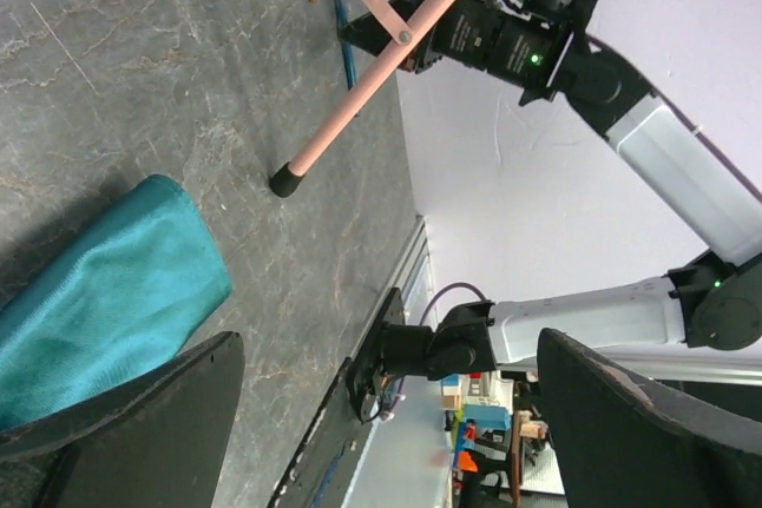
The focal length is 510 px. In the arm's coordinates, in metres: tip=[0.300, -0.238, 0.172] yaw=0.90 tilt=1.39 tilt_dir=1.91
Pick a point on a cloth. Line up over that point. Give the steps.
Cloth: at (105, 316)
Where the gripper would land: (42, 336)
Offset right in the picture ≈ 0.033 m
Offset up in the picture ≈ 0.008 m
Picture right, in the arm's axes = (cos(yaw), sin(yaw)) = (cos(0.90), sin(0.90)) = (0.622, 0.783)
Picture up, in the arm's axes = (-sin(yaw), cos(yaw)) = (-0.783, 0.622)
Move = offset right × picture right + offset up × picture up = 0.033 × (0.622, 0.783) + 0.008 × (-0.783, 0.622) = (0.014, 0.031) m
Goal = tip + move = (0.300, -0.238) + (0.014, 0.031) = (0.314, -0.207) m
Length of the move = √(0.014² + 0.031²) = 0.034 m
Lined up already (within 0.02 m)? 0.034 ≥ 0.02, so no
